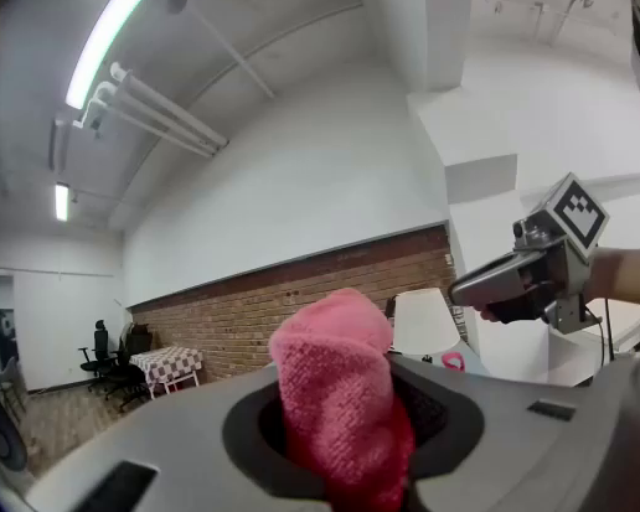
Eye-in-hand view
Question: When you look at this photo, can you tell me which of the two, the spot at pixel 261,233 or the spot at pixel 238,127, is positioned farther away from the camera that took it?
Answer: The spot at pixel 238,127

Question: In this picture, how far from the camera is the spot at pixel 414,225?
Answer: 0.90 metres

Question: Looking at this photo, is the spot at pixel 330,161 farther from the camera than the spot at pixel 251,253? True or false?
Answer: False

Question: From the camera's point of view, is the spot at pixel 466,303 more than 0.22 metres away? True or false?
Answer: False

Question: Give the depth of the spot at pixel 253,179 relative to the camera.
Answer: 1.42 metres

